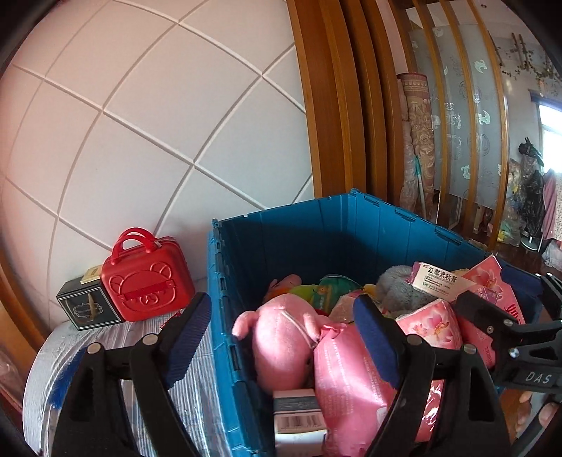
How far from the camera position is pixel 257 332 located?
187 millimetres

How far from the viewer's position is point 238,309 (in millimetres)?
265

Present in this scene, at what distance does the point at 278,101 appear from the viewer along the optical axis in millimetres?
698

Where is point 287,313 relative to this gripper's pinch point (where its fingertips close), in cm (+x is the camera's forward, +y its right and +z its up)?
(5.7, 0.7, -3.4)

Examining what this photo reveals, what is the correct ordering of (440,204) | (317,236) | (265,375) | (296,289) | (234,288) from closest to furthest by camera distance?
(265,375), (234,288), (296,289), (317,236), (440,204)

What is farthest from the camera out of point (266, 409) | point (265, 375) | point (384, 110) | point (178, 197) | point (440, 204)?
point (440, 204)

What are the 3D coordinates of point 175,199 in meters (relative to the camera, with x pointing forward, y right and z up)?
(0.680, -0.363, 0.131)

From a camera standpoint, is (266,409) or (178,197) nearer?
(266,409)

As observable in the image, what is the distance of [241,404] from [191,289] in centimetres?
58.6

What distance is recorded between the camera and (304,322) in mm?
183

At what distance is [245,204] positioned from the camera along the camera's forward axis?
0.798 metres

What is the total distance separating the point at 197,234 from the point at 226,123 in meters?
0.416

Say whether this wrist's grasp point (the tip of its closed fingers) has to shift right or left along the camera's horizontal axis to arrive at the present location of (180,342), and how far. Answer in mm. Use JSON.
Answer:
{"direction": "left", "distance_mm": 40}

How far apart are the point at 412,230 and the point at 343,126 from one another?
1.694ft

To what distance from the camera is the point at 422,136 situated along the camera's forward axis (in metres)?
0.865

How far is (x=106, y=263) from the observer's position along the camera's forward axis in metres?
0.514

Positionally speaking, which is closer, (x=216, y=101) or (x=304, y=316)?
(x=304, y=316)

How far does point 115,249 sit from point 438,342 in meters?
0.743

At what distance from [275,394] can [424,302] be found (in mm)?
170

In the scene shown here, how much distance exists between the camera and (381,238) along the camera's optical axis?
1.591 feet

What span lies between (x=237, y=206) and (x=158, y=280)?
387 millimetres

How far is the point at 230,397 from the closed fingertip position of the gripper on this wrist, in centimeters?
10.0

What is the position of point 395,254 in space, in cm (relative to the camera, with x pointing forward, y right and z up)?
(44.2, 26.5, -3.8)

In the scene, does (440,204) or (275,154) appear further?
(440,204)

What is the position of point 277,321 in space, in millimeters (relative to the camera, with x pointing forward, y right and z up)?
(183, -2, -75)

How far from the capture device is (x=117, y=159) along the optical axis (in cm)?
53.8

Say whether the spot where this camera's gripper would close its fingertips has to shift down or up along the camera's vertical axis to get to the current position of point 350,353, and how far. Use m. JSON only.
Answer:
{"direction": "down", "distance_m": 0.055}
